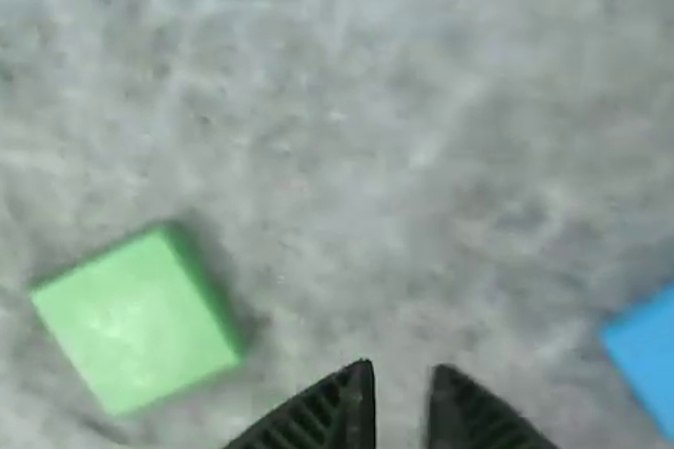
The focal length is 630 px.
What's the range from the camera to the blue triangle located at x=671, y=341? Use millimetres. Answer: Roughly 147 mm.
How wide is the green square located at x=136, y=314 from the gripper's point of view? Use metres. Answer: roughly 0.038 m
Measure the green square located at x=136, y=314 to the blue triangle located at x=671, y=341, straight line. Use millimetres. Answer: Somewhere around 124 mm.
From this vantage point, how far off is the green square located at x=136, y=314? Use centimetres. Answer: It's roughly 14.6 cm from the lens.
